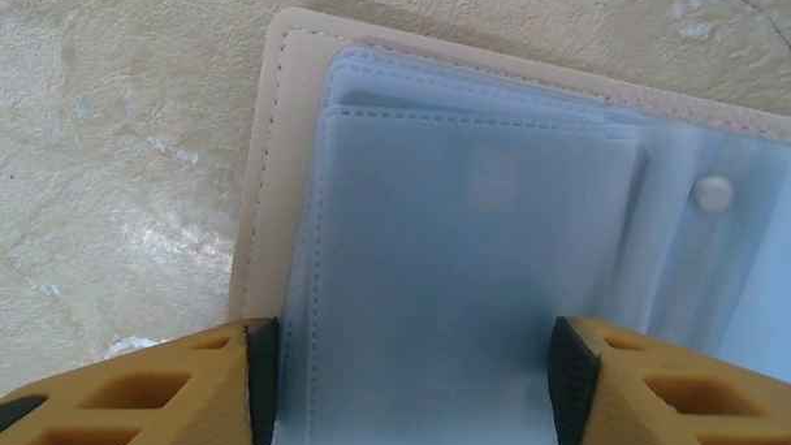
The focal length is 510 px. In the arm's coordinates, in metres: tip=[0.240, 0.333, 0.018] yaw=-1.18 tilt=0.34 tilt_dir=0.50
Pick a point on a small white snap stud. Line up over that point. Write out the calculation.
Small white snap stud: pixel (712, 191)
Spot straight below the gripper: (417, 341)
Gap right in the image ≈ 0.052 m
Gap up in the image ≈ 0.027 m
Image right, in the arm's axes = (cos(yaw), sin(yaw)) = (cos(-1.18), sin(-1.18)) = (0.381, -0.925)
Image up, in the arm's axes = (-sin(yaw), cos(yaw)) = (0.925, 0.381)
Move = gap right · image right + gap up · image up = 0.052 · (0.381, -0.925) + 0.027 · (0.925, 0.381) = (0.045, -0.038) m
Target = tip + move = (0.240, 0.333) + (0.045, -0.038) = (0.285, 0.295) m
Length of the move = √(0.045² + (-0.038)²) = 0.059 m
Lined up before the move (within 0.02 m)? 0.059 ≥ 0.02, so no
